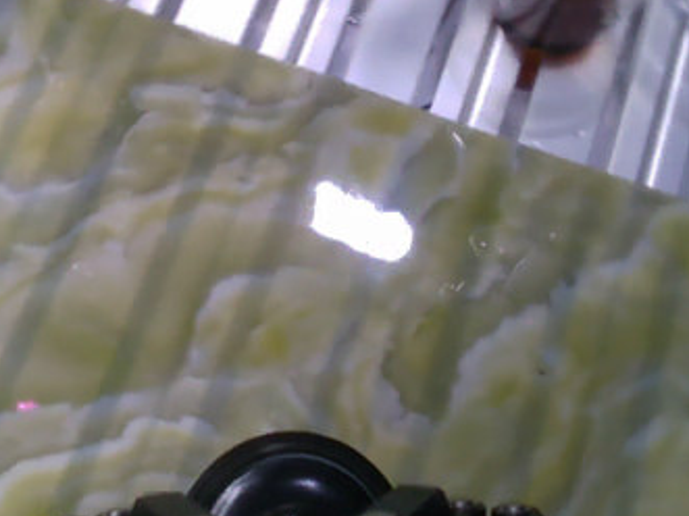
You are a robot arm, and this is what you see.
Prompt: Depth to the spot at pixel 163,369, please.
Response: 36.4 centimeters

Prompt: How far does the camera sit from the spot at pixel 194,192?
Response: 38.5 centimeters

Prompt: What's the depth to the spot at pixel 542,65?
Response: 41.7 centimeters

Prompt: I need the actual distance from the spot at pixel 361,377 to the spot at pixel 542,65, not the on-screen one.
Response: 16.1 centimeters

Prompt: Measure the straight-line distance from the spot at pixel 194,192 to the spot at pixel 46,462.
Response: 12.0 centimeters

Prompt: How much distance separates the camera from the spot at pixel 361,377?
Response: 37.0 centimeters

